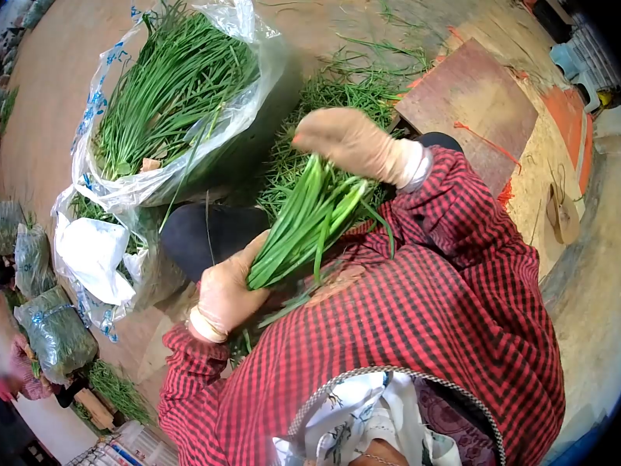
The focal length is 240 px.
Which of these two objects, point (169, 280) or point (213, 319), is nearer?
point (213, 319)

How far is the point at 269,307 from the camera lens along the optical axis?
400mm

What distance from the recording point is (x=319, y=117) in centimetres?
24.2

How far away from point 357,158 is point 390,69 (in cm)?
73.6

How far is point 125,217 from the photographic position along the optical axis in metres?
0.445

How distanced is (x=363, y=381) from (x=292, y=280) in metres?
0.241

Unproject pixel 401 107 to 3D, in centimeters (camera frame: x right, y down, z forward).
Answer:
(20.4, -27.0, 43.9)

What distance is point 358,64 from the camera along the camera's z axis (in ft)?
2.311

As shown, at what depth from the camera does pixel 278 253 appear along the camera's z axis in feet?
0.955

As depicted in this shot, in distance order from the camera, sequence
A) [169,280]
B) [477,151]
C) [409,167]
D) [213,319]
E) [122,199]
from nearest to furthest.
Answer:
[409,167], [213,319], [122,199], [477,151], [169,280]

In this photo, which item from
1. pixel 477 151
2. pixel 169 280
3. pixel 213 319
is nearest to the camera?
pixel 213 319

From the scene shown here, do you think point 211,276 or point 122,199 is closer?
point 211,276

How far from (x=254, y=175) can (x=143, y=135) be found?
0.339 metres

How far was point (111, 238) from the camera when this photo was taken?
0.429 metres

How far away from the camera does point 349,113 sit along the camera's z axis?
24.0 cm

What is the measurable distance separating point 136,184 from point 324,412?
1.541 feet

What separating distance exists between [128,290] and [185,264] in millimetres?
242

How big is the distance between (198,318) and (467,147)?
612mm

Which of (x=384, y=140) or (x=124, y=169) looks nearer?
(x=384, y=140)

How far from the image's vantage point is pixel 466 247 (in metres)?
0.234

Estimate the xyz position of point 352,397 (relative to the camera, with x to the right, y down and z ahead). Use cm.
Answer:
(3.9, 14.1, 16.8)

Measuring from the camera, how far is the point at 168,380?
0.260 metres

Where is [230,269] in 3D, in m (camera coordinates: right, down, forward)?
(-0.099, 0.045, 0.284)
